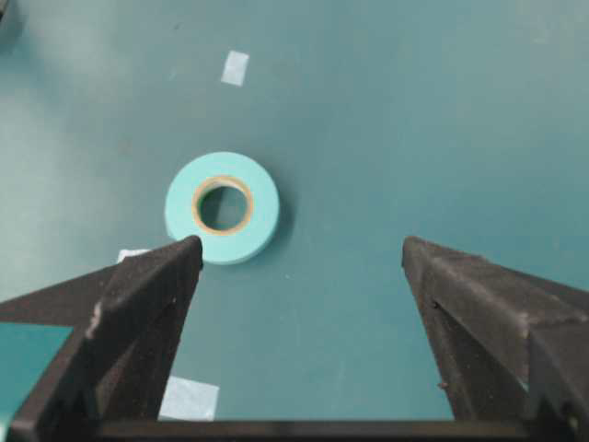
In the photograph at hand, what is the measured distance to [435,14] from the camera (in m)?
0.318

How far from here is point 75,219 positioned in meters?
0.298

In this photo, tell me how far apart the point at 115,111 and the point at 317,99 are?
105 millimetres

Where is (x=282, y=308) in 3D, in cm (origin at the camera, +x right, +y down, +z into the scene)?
(-0.4, 3.8, 28.6)

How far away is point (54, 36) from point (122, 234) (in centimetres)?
11.8

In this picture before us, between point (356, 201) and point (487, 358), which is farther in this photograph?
point (356, 201)

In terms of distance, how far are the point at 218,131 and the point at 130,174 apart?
5.0 cm

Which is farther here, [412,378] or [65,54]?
[65,54]

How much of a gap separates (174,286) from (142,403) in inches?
1.04

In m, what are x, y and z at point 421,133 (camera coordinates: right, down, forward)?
(0.066, -0.049, 0.303)

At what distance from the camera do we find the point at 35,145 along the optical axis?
308 millimetres

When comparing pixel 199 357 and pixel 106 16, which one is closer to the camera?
pixel 199 357

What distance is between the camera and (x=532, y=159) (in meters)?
0.298

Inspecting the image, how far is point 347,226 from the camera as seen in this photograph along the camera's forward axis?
29.4 cm

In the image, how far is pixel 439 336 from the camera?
0.130 metres

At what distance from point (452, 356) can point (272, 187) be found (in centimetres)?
17.3

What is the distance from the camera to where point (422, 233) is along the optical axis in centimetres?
29.2

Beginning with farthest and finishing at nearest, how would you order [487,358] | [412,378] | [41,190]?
[41,190] > [412,378] > [487,358]

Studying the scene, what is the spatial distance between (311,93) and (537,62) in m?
0.118

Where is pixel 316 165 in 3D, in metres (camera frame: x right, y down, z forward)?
(0.013, -0.033, 0.301)

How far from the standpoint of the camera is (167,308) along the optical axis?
5.20 inches

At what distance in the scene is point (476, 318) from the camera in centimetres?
10.7

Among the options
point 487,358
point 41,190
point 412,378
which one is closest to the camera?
point 487,358
